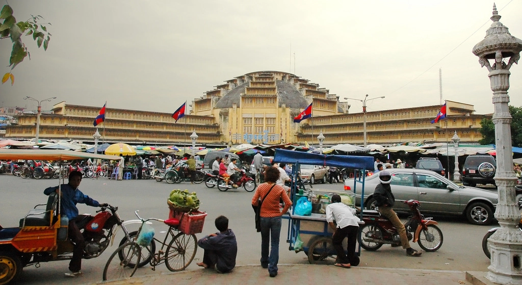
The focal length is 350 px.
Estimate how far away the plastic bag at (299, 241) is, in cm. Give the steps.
Opposite edges: (299, 233), (296, 252)
Actual size ≈ 31.1 cm
Size in pixels = √((299 - 296)² + (252 - 233)²) = 19 px
Depth = focal length · actual size / size in pixels = 350 · 31.1 / 19 = 572.9 cm
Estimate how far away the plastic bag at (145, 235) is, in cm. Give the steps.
Opposite edges: (149, 221), (139, 245)
Actual size ≈ 34.9 cm
Size in pixels = √((149 - 139)² + (245 - 221)²) = 26 px
Depth = focal length · actual size / size in pixels = 350 · 34.9 / 26 = 469.8 cm
